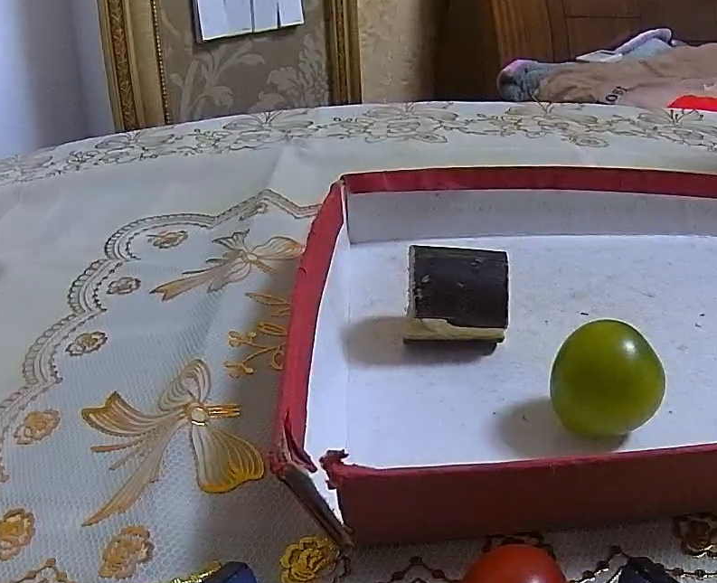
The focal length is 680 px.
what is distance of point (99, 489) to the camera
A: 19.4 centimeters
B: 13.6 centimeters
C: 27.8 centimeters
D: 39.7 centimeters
A: 19.4 centimeters
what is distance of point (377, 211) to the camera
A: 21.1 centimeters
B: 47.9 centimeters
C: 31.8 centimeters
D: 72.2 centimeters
C: 31.8 centimeters
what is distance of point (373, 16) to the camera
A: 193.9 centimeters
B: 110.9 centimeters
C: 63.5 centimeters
B: 110.9 centimeters
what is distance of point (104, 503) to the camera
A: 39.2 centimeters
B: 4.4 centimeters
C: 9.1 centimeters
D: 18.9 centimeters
D: 18.9 centimeters
